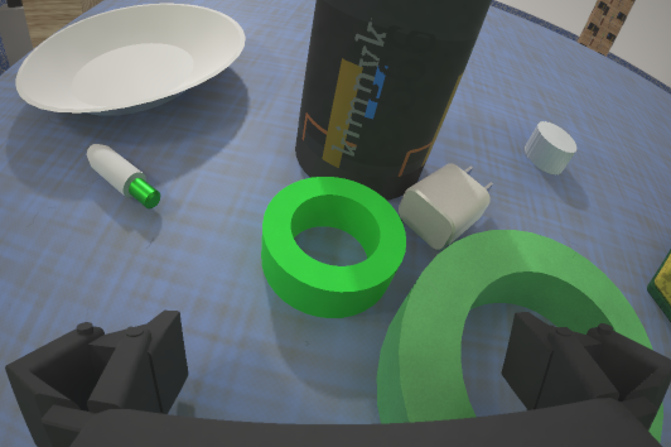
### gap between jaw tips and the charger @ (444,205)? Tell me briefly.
approx 7.4 cm

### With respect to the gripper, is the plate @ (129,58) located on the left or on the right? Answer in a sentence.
I'd say left.

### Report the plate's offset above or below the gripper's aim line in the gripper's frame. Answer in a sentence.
I'd say 11.5 cm up.

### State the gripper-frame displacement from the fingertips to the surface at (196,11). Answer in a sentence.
Travel 9.5 cm to the left, 15.0 cm up and 17.2 cm forward.

